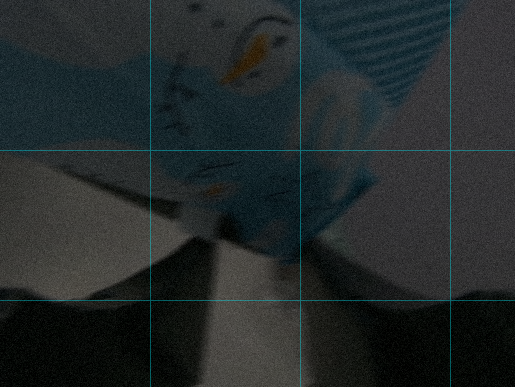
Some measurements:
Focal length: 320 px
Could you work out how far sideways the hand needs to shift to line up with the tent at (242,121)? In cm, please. Close to 0.3 centimeters to the left.
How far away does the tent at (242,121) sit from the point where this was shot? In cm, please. 8.3 centimeters or so.
